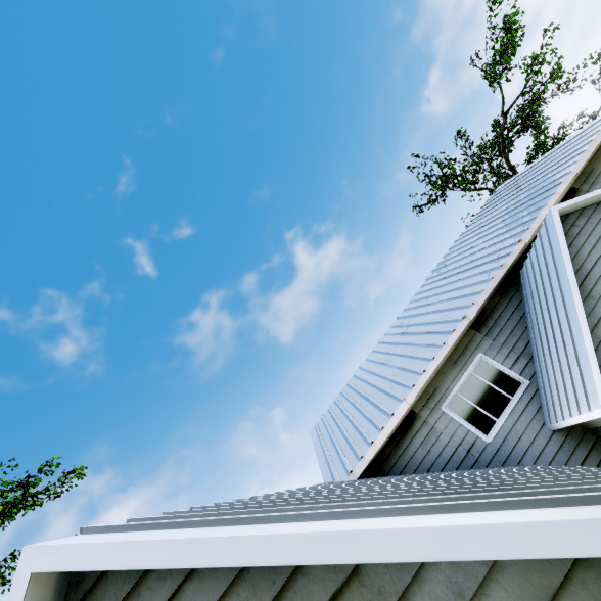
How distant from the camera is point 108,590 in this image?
7.62 ft

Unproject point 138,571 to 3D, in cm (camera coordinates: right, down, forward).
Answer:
(-110, 185, 230)

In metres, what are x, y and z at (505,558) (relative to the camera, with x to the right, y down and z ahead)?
(0.92, 1.16, 1.45)

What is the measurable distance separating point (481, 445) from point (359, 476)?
10.9ft

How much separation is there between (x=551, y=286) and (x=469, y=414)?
395 centimetres

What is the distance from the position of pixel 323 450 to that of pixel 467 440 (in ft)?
16.7

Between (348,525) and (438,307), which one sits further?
(438,307)

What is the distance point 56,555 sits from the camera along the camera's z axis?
7.35 feet

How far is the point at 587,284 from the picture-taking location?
21.2ft

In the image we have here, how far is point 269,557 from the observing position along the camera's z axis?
1789 mm

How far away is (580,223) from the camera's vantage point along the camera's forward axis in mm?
7007

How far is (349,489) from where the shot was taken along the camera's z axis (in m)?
4.71

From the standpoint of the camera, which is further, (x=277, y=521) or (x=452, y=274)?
(x=452, y=274)

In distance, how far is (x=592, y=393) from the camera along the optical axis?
564 cm

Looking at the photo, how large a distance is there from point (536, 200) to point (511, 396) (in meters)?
6.61

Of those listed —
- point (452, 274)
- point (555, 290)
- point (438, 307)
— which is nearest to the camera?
point (555, 290)

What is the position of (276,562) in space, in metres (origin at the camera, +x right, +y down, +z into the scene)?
(-0.12, 1.40, 1.77)

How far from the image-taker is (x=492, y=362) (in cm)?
914

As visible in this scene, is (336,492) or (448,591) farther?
(336,492)

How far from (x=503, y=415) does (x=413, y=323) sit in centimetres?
490

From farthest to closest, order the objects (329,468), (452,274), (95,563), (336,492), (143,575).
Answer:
1. (452,274)
2. (329,468)
3. (336,492)
4. (143,575)
5. (95,563)

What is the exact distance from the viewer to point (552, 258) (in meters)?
7.03

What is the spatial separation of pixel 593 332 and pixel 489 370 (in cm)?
334
